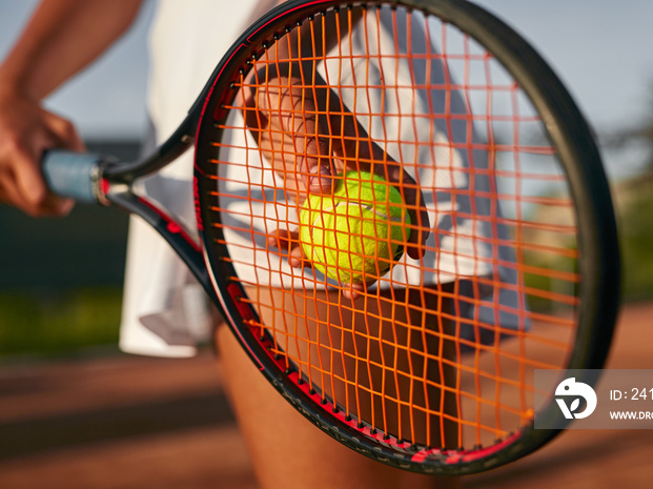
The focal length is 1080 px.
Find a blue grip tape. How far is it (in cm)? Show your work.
Pixel: (70, 175)
Endpoints: (43, 157), (97, 196)
Size in pixels = √((97 - 43)² + (196 - 157)²) = 67 px
True size ≈ 4.8 cm
Depth = focal length · true size / size in pixels = 1080 · 4.8 / 67 = 77.4 cm
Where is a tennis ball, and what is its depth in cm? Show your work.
Pixel: (354, 228)
Endpoints: (314, 267), (395, 188)
Size in pixels = √((395 - 314)² + (267 - 188)²) = 113 px
True size ≈ 6.5 cm
Depth = focal length · true size / size in pixels = 1080 · 6.5 / 113 = 62.1 cm
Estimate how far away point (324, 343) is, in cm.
63.7
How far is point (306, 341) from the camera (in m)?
0.633
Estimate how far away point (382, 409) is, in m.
0.624
